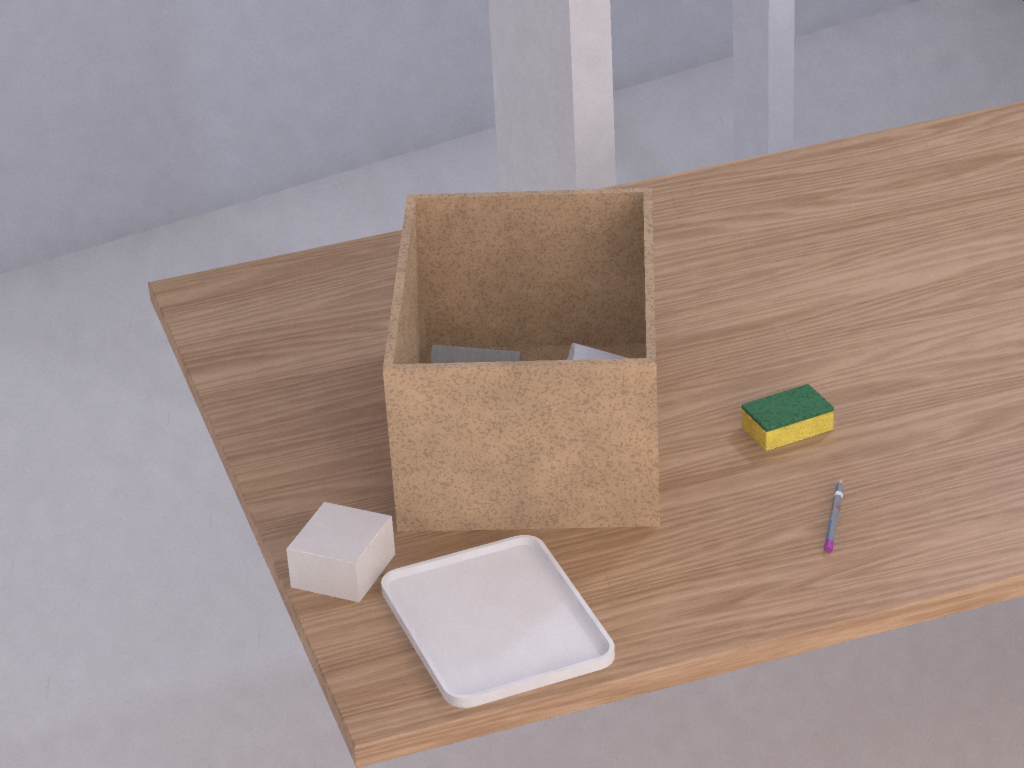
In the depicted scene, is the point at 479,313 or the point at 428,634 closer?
the point at 428,634

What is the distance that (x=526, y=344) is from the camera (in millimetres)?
3296

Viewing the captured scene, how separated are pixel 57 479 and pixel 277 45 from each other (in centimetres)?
115.6

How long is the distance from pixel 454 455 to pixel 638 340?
0.45m

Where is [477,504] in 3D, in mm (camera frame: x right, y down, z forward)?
(-39, 137, 2955)

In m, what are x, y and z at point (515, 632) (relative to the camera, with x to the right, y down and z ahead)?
(0.004, 0.268, 2.808)

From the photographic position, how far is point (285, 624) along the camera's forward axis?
4.23m

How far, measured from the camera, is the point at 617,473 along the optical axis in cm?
292.6

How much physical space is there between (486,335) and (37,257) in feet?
7.20

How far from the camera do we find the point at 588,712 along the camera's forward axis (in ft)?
13.15

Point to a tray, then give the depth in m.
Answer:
[496,621], 2.826 m

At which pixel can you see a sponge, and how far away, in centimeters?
[787,417], 307.7 centimeters

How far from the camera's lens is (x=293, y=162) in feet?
17.93

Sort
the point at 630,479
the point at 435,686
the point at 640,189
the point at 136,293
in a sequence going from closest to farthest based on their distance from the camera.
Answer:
the point at 435,686
the point at 630,479
the point at 640,189
the point at 136,293

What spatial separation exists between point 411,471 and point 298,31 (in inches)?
100.38

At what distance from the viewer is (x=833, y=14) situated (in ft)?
19.71

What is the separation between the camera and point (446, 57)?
553.5 cm

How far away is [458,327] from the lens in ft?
10.78

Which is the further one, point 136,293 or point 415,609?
point 136,293
